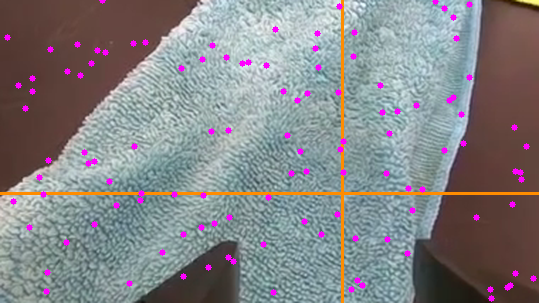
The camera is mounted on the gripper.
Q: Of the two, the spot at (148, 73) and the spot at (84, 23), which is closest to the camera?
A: Between the spot at (148, 73) and the spot at (84, 23), the one that comes first in depth is the spot at (148, 73).
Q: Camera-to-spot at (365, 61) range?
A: The spot at (365, 61) lies at roughly 20.4cm from the camera.
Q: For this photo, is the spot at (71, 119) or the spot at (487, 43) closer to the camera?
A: Weighing the spot at (71, 119) against the spot at (487, 43) for camera distance, the nearer is the spot at (71, 119).
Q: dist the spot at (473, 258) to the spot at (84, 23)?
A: A straight line from the spot at (473, 258) to the spot at (84, 23) would be 19.8cm long.
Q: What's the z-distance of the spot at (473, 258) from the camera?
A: The spot at (473, 258) is at a depth of 17.8cm.
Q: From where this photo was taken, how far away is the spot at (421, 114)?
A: The scene depth at the spot at (421, 114) is 19.5cm.
